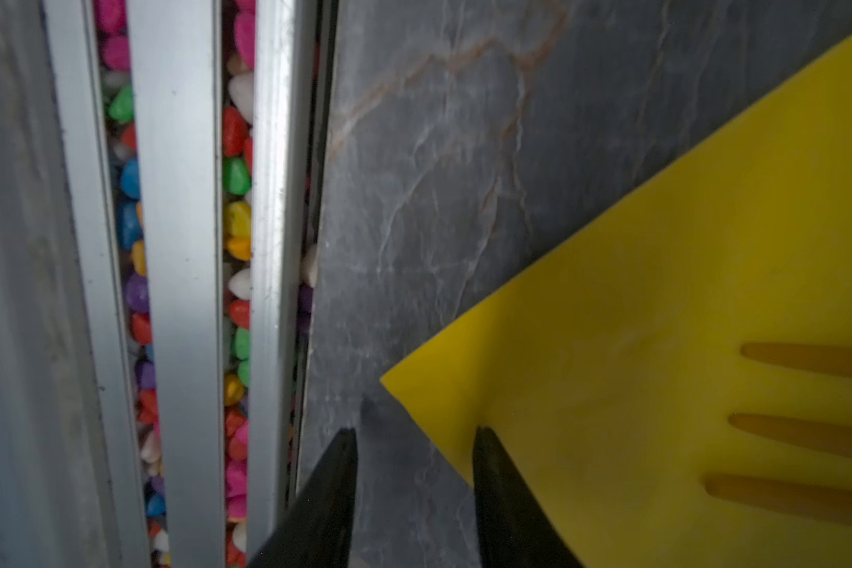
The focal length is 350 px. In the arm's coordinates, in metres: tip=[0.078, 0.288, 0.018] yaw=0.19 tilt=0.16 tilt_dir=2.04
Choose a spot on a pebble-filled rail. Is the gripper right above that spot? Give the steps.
Pebble-filled rail: at (181, 220)
Spot straight below the gripper: (410, 421)
Offset right in the image ≈ -0.062 m
Offset up in the image ≈ 0.056 m
Image right, in the arm's axes = (cos(yaw), sin(yaw)) = (cos(0.19), sin(0.19)) = (0.982, 0.189)
Image up, in the arm's axes = (-sin(yaw), cos(yaw)) = (-0.189, 0.982)
Move = offset right × image right + offset up × image up = -0.062 × (0.982, 0.189) + 0.056 × (-0.189, 0.982) = (-0.071, 0.043) m
Target = tip + move = (0.078, 0.288) + (-0.071, 0.043) = (0.007, 0.331) m
Length of the move = √((-0.071)² + 0.043²) = 0.083 m
Lined up (within 0.02 m)? 0.083 ≥ 0.02, so no
